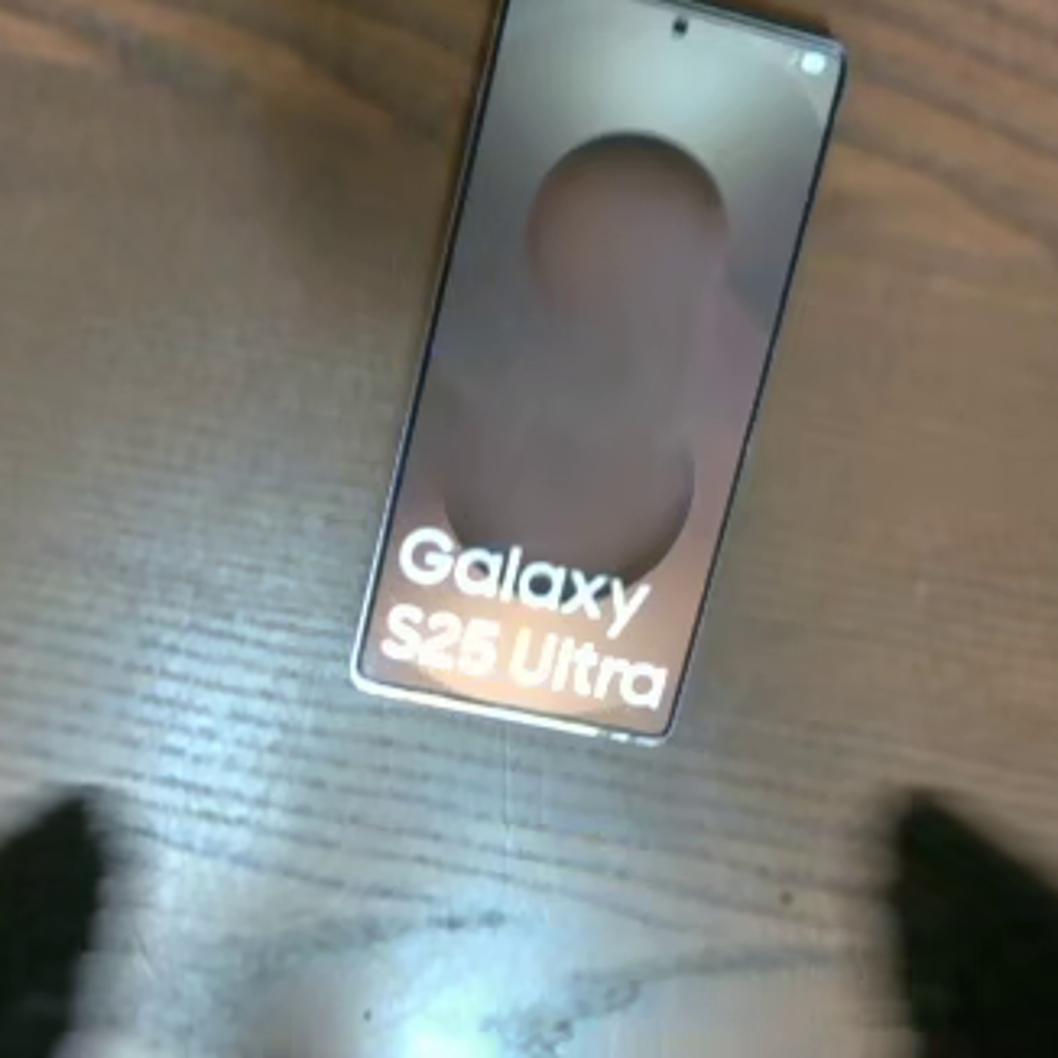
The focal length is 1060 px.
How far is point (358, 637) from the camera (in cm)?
23.9
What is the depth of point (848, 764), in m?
0.267
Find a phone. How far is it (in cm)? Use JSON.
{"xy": [660, 98], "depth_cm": 22.4}
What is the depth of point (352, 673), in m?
0.248
